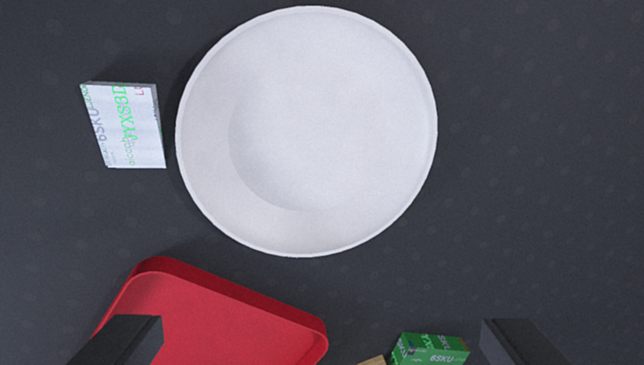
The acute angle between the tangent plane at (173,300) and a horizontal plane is 0°.
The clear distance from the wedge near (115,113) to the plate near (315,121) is 0.03 metres.
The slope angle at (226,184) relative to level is 27°.
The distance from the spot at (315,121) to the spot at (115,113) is 0.20 metres.
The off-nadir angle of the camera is 28°.
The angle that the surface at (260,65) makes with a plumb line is 65°.
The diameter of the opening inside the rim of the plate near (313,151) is 0.26 metres.
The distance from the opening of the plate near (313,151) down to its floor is 0.03 metres.
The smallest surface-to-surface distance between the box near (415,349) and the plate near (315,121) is 0.22 metres.
